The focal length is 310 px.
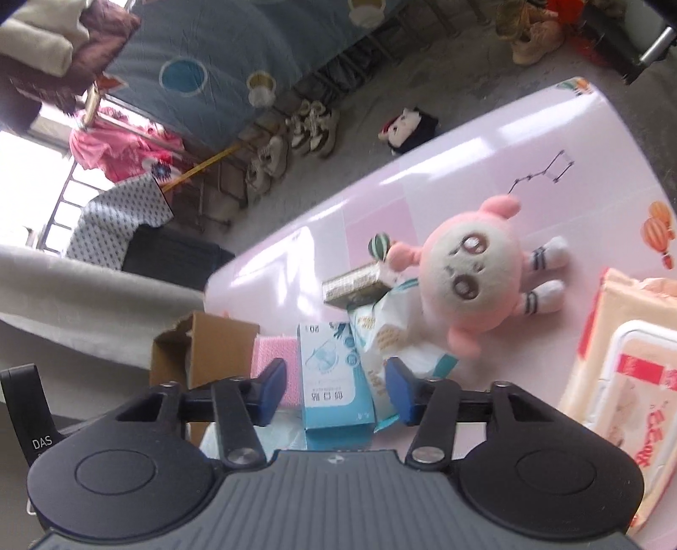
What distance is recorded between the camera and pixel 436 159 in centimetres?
33.6

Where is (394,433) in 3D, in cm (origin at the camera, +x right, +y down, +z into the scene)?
(6.0, 15.0, 29.2)

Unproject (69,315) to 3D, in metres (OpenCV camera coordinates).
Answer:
(-0.815, 0.091, 0.703)

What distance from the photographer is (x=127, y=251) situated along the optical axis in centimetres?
99.9

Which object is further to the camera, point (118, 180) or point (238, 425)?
point (118, 180)

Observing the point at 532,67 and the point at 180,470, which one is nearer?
the point at 180,470

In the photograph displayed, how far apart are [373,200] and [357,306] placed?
0.15 meters

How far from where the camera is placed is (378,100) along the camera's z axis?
3.569 feet

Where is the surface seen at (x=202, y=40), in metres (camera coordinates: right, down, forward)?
(-0.515, -0.951, 0.860)

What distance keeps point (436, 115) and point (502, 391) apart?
1.04 m

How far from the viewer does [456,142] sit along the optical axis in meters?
0.32

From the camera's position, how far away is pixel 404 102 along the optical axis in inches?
39.06

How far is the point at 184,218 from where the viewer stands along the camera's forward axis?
5.342 ft

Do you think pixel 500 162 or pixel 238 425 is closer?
pixel 238 425

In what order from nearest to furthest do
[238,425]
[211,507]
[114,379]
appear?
[211,507]
[238,425]
[114,379]

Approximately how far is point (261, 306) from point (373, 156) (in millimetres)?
758

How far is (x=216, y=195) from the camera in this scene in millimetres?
1651

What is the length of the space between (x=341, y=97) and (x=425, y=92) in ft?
1.50

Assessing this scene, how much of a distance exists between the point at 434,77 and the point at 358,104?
0.36 metres

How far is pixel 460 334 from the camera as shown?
240mm

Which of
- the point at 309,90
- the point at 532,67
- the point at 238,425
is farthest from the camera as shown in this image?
the point at 309,90

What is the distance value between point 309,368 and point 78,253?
3.553 feet

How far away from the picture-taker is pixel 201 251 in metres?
1.30
